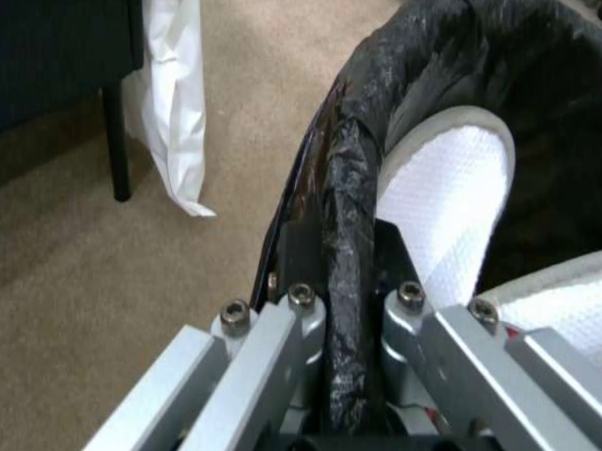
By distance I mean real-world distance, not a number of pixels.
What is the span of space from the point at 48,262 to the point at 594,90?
60.5 cm

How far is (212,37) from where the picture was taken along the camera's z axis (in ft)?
2.844

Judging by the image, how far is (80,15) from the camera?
343 mm

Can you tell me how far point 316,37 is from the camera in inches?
40.89

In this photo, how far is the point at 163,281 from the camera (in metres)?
0.521

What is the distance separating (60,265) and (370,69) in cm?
51.9

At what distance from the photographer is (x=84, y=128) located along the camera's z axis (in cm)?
60.6

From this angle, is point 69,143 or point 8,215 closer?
point 8,215

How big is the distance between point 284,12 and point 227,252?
2.391 ft

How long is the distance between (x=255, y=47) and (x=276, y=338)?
923 millimetres

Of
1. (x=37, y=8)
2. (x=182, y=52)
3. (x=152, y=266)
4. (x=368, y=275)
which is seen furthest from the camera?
(x=152, y=266)

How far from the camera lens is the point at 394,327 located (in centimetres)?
9.0

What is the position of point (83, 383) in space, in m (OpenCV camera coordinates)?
(-0.273, 0.149, 0.426)

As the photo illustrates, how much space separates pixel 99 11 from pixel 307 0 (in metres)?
0.932

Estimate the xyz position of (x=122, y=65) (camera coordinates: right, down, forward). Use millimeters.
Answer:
(-219, -148, 409)

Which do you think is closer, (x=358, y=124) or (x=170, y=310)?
(x=358, y=124)

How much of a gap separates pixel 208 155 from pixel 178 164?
0.501 ft

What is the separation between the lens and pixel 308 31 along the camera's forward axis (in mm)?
1042

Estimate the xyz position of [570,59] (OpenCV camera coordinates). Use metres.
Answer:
(0.137, -0.063, 0.165)

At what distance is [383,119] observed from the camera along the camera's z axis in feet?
0.411

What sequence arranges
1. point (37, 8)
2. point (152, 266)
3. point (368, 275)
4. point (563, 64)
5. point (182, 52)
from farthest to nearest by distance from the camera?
point (152, 266) > point (182, 52) > point (37, 8) > point (563, 64) > point (368, 275)

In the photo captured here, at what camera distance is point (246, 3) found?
1.011 meters

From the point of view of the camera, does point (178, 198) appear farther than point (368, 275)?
Yes
